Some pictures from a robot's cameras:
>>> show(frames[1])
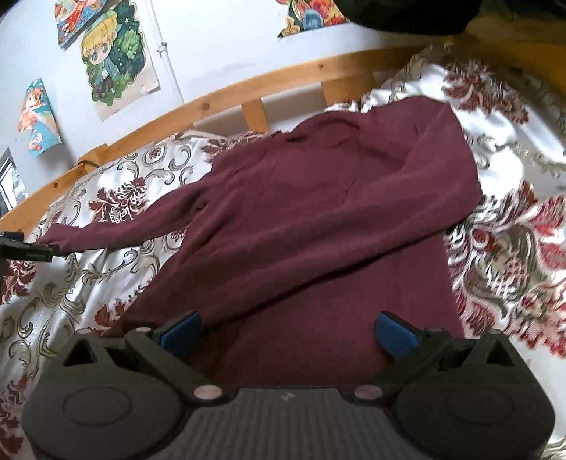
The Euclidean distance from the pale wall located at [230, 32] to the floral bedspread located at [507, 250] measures 73.2 cm.
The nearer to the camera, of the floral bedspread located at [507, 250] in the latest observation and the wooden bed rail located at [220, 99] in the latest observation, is the floral bedspread.
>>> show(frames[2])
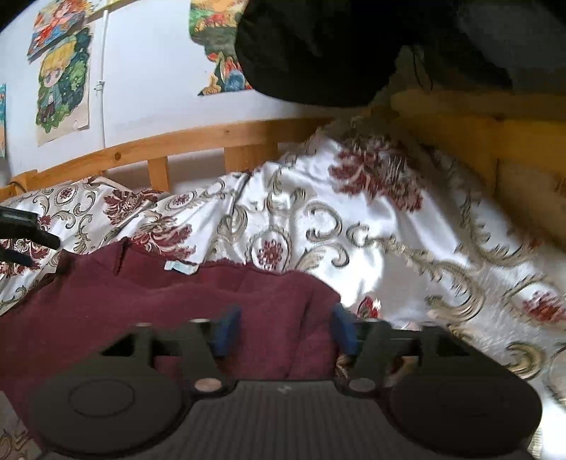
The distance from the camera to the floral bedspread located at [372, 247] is 24.1 cm.
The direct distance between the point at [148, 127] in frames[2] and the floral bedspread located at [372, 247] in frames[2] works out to 63.5 cm.
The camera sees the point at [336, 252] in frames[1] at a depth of 23.0 cm.
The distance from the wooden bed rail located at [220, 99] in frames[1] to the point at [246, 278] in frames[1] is 51.9 cm.
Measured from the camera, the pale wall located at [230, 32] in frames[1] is 56.3 cm away.
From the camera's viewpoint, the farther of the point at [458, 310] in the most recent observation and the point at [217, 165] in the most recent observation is the point at [217, 165] in the most recent observation.
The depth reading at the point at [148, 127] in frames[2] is 57.0 cm.
